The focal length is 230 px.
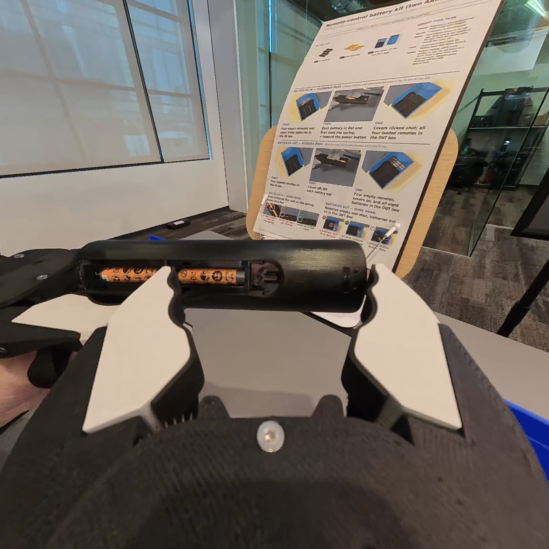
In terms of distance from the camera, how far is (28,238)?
210.2 cm

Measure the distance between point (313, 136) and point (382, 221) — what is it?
0.197 m

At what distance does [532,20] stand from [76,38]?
600.3 centimetres

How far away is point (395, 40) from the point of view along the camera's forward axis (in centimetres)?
36.0

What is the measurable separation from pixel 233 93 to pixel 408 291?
3653 millimetres

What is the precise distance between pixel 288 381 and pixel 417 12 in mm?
600

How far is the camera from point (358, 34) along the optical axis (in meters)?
0.398

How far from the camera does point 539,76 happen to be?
360.1 centimetres

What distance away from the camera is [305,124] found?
42.0 cm

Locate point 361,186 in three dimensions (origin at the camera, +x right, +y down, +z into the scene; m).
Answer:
(0.140, -0.140, 0.371)

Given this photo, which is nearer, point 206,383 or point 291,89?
point 206,383

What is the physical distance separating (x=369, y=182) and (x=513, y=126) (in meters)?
5.685

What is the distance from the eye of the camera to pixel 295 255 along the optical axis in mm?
130

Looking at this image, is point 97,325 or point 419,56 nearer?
point 97,325

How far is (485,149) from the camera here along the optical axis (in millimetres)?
4031

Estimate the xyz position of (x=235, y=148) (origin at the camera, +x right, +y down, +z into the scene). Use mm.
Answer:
(-531, -1761, 3237)

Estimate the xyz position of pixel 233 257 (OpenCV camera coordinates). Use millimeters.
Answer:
(-23, -10, 132)

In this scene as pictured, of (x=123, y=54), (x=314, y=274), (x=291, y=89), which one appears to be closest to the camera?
(x=314, y=274)

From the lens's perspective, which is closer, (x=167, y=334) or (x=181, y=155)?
(x=167, y=334)

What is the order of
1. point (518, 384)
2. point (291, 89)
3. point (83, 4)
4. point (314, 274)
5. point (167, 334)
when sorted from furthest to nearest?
point (83, 4) → point (291, 89) → point (518, 384) → point (314, 274) → point (167, 334)

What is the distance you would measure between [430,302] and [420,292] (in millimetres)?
130

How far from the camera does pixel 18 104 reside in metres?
1.880

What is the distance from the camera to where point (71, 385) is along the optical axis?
0.064 metres
